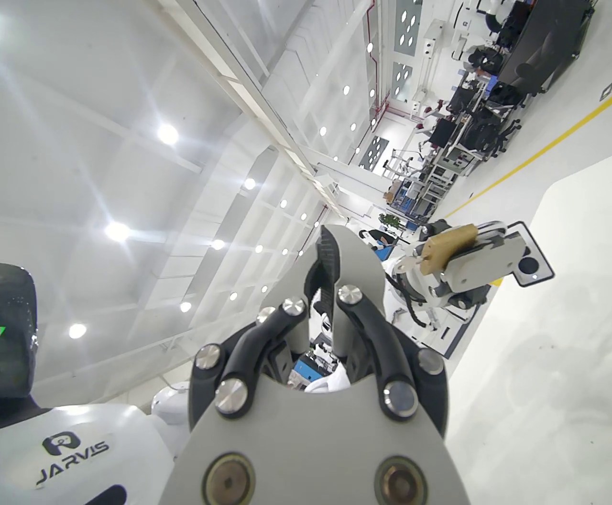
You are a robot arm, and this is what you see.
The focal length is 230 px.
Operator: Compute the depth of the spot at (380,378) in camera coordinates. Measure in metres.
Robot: 0.06 metres.
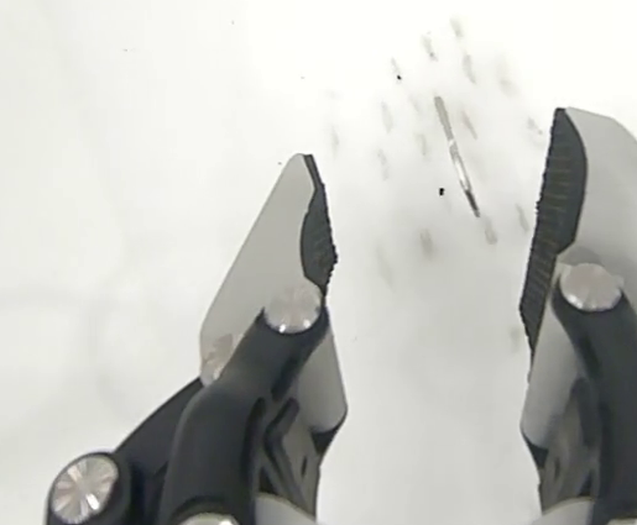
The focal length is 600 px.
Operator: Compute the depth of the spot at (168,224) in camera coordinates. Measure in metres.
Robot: 0.18 metres.
